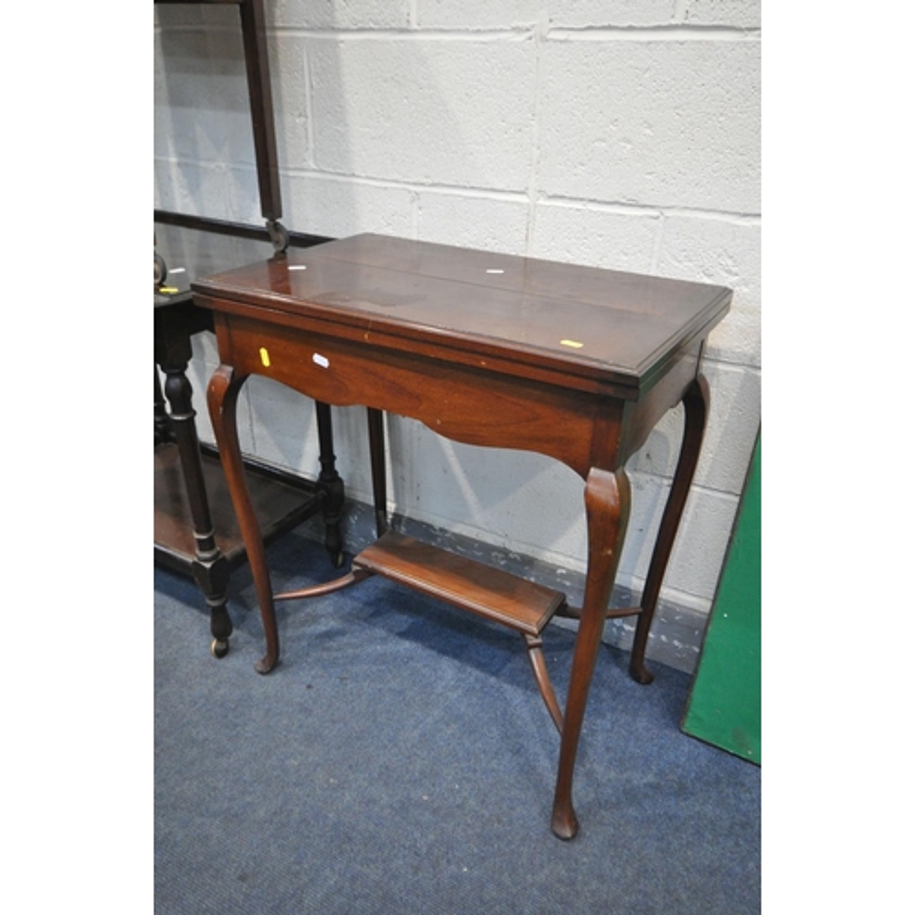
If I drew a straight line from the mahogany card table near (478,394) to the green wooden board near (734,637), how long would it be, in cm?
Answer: 59.8 cm
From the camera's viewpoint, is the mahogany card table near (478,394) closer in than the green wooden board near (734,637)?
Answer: Yes
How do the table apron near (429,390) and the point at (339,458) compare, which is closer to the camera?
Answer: The table apron near (429,390)
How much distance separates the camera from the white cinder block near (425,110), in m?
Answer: 1.502 m
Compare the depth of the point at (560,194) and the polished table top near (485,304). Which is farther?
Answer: The point at (560,194)
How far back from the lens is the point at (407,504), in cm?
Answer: 187.3 cm
